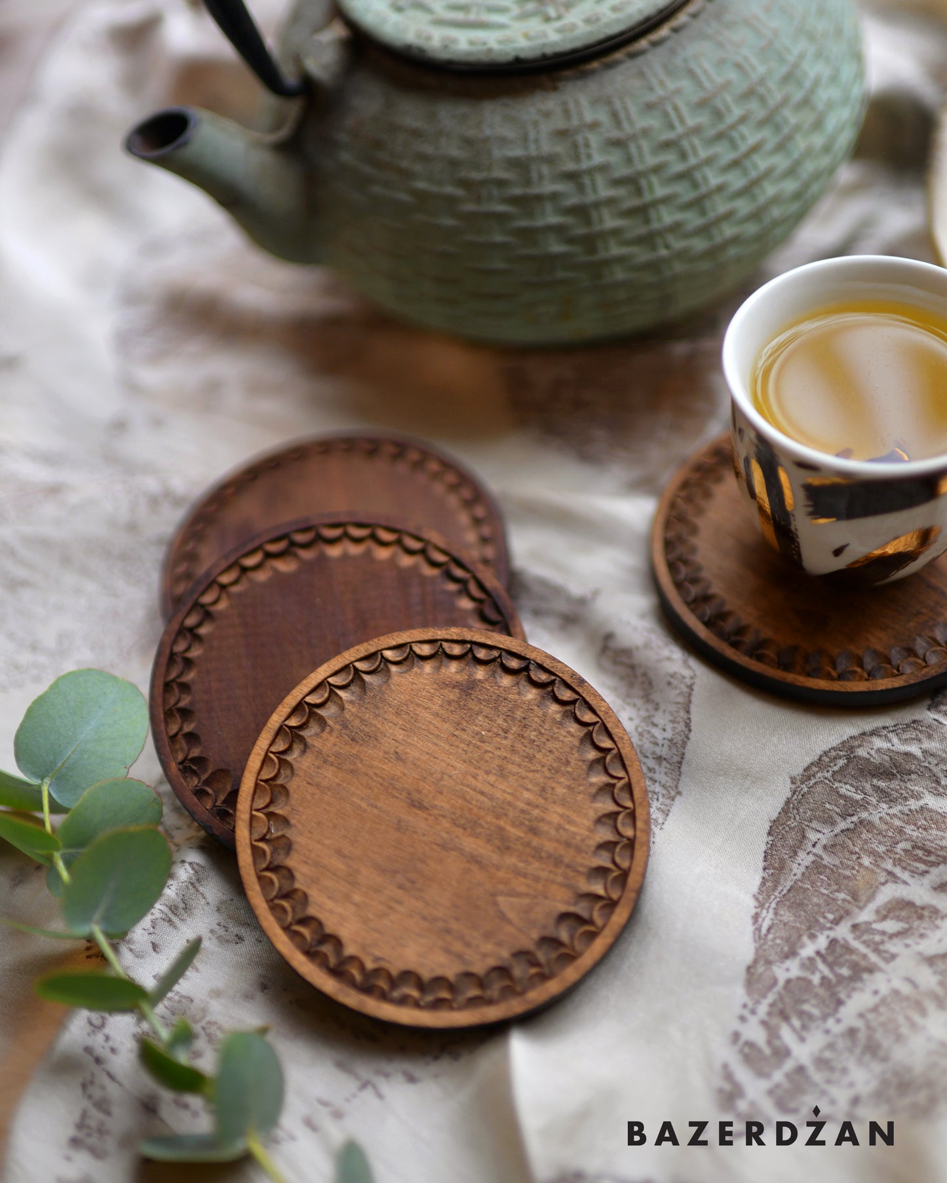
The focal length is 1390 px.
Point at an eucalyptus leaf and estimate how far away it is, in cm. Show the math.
Location: (80, 732)
Endpoints: (25, 775), (137, 688)
Apparent span = √((137 − 25)² + (775 − 688)²) = 142 px
Real span ≈ 3.6 cm
Distance = focal length × real span ÷ apparent span = 1390 × 3.6 ÷ 142 = 35.2 cm
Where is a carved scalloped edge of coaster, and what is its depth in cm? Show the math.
Location: (521, 965)
Endpoints: (237, 820), (641, 870)
Apparent span = √((641 − 237)² + (870 − 820)²) = 407 px
Real span ≈ 9.8 cm
Distance = focal length × real span ÷ apparent span = 1390 × 9.8 ÷ 407 = 33.5 cm
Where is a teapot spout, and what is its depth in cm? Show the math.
Location: (236, 175)
Endpoints: (151, 116), (316, 244)
Apparent span = √((316 − 151)² + (244 − 116)²) = 209 px
Real span ≈ 6.1 cm
Distance = focal length × real span ÷ apparent span = 1390 × 6.1 ÷ 209 = 40.6 cm
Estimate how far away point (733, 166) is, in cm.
38.5
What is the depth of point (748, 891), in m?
0.348
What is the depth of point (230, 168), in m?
0.398
